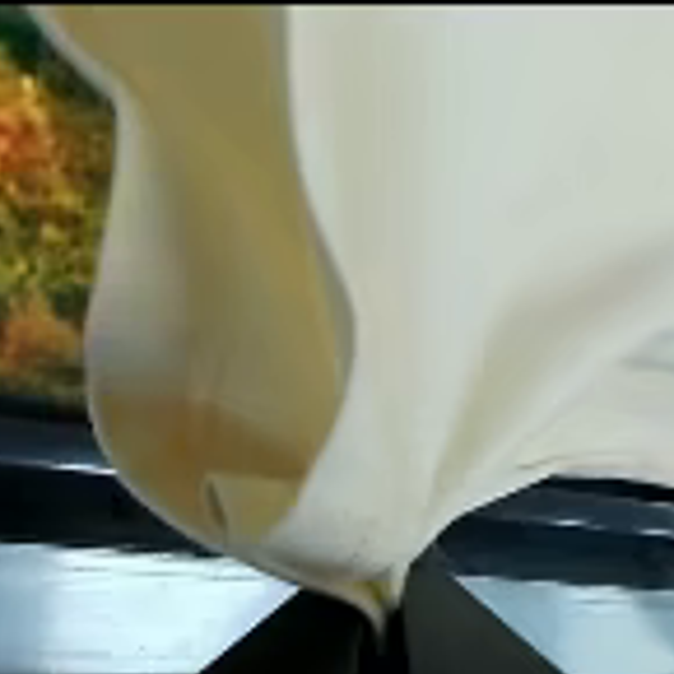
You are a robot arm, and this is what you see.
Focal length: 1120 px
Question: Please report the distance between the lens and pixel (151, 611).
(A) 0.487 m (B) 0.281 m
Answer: (B)

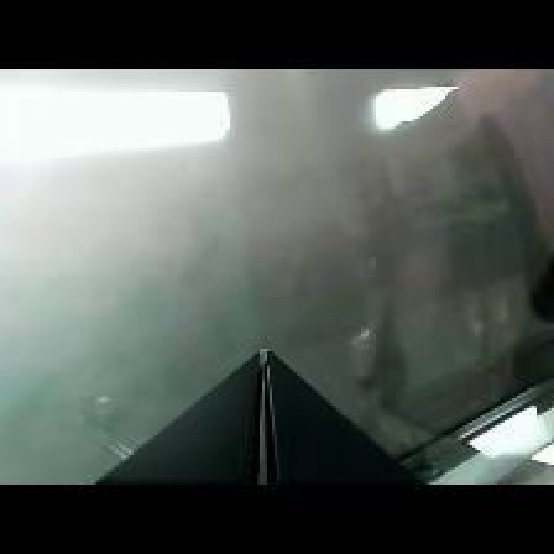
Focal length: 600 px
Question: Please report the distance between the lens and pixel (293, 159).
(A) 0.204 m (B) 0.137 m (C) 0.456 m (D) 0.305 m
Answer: (C)

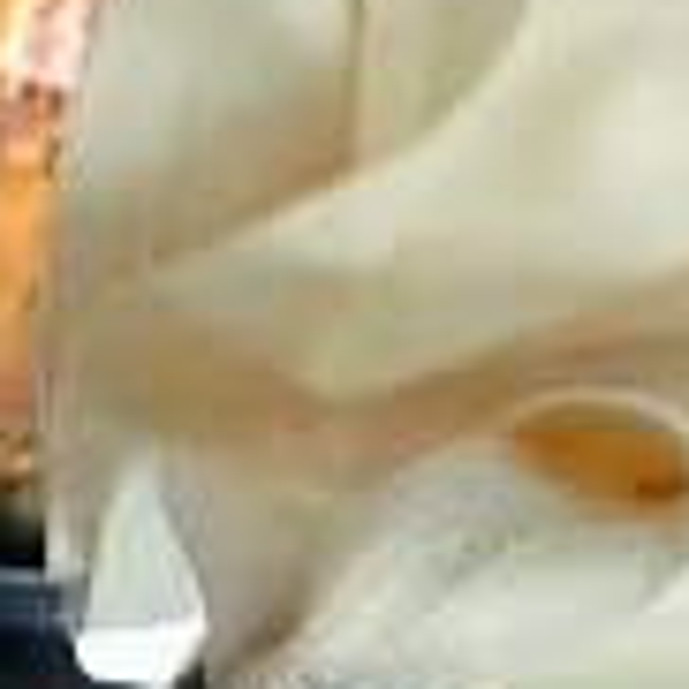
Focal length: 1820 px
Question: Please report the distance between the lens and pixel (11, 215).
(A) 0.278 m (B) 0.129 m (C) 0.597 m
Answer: (A)

